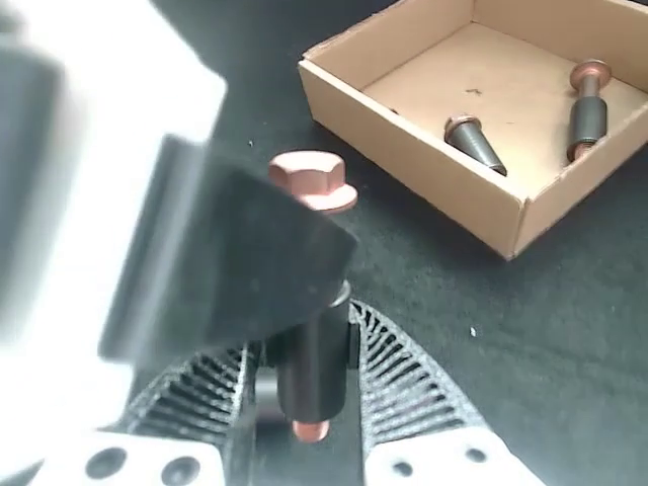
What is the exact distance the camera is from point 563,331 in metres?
0.188

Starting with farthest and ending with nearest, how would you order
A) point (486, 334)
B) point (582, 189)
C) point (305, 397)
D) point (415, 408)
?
1. point (582, 189)
2. point (486, 334)
3. point (305, 397)
4. point (415, 408)

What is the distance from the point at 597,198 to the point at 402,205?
0.319ft

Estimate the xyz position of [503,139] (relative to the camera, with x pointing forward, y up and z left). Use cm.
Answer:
(26.7, 6.1, -9.7)

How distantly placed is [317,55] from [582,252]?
0.181 meters

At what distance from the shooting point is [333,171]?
10.0 cm

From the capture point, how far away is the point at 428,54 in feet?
1.099

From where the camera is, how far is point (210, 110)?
33.1cm

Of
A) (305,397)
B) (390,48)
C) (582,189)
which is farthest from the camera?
(390,48)

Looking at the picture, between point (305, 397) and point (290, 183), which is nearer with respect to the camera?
point (290, 183)

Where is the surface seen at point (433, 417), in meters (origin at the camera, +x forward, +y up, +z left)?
(0.087, -0.033, -0.019)

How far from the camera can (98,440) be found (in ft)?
0.249

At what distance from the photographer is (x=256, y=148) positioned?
296 millimetres

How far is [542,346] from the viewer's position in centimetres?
18.5

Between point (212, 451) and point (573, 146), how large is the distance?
231 mm

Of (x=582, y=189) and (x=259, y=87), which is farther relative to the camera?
(x=259, y=87)

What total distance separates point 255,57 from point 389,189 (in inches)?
7.89

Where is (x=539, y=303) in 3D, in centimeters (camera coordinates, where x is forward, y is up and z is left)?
(19.8, -2.6, -8.7)

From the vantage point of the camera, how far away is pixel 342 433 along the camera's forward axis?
17.4 cm

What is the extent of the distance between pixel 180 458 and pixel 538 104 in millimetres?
284

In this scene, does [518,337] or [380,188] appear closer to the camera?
[518,337]

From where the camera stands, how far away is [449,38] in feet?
1.130

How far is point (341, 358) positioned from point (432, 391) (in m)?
0.034
